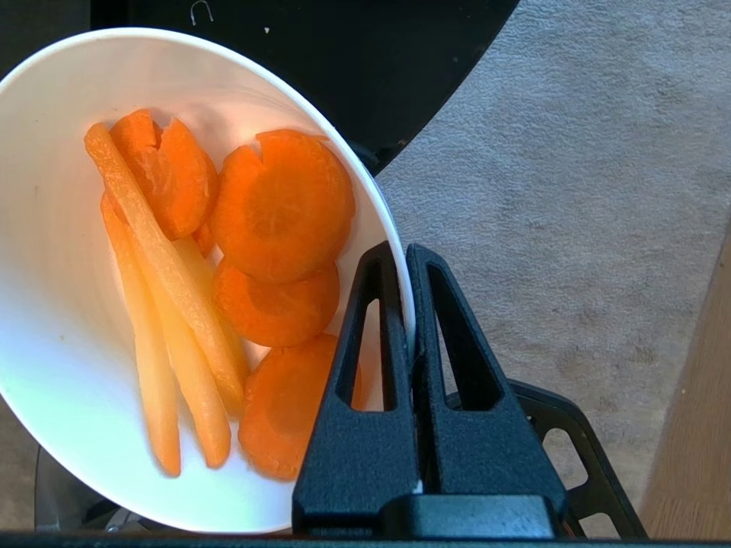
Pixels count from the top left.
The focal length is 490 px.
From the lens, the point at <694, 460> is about 80.9 cm away.
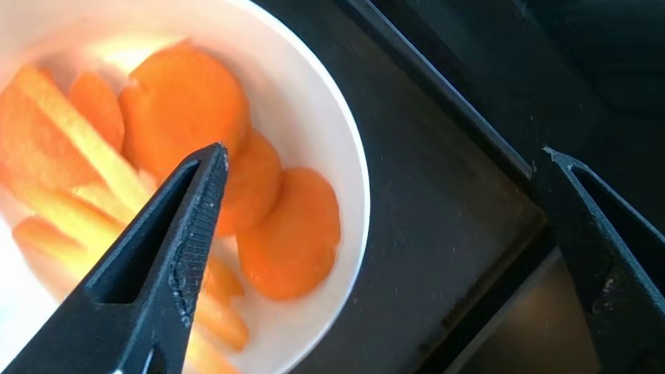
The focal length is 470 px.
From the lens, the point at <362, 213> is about 13.5 cm away.
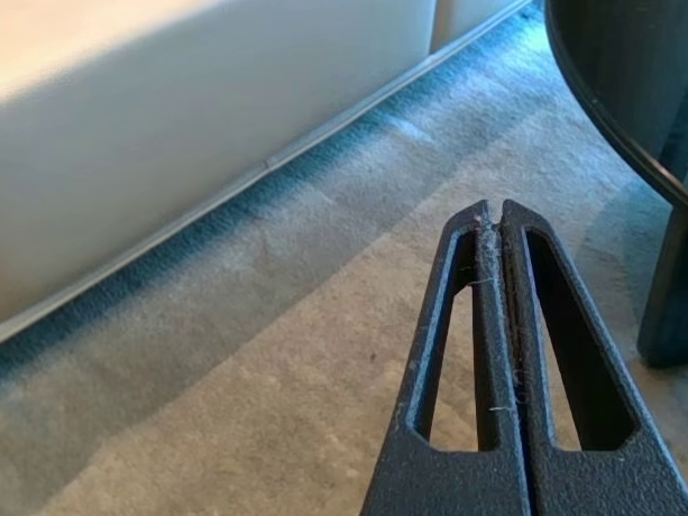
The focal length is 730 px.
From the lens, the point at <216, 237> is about 117.1 cm away.
